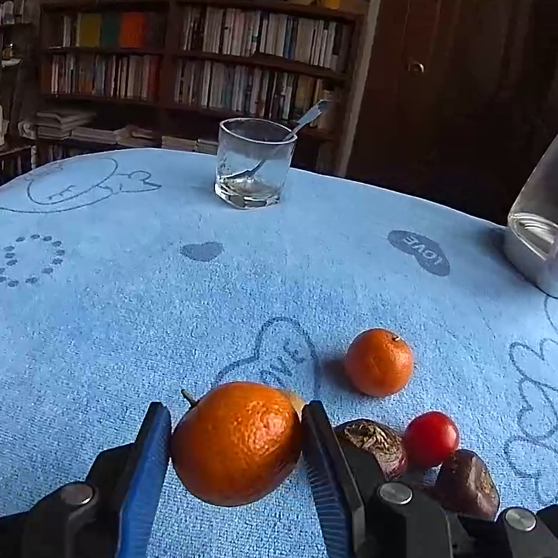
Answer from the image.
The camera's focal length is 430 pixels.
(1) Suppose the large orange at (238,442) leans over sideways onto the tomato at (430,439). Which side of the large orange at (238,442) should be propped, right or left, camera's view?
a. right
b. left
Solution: a.
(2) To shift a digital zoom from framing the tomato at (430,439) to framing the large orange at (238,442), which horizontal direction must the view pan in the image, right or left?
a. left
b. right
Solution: a.
